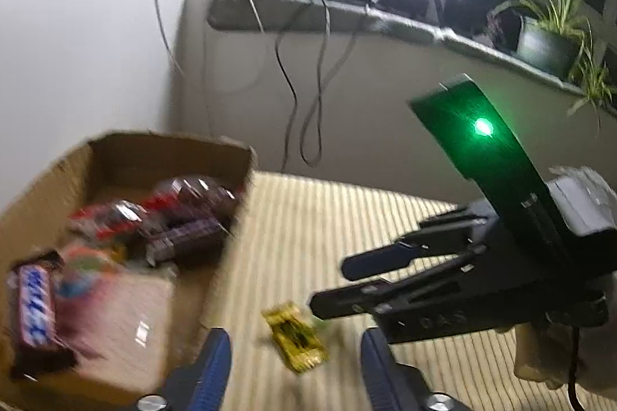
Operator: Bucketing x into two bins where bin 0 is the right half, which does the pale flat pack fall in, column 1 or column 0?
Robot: column 1
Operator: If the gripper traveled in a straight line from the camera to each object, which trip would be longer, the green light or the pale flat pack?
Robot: the pale flat pack
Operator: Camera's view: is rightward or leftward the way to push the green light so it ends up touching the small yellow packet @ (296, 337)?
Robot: leftward
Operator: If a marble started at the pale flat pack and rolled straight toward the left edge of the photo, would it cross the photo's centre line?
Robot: no
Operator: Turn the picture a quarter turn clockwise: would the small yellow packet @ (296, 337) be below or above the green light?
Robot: above
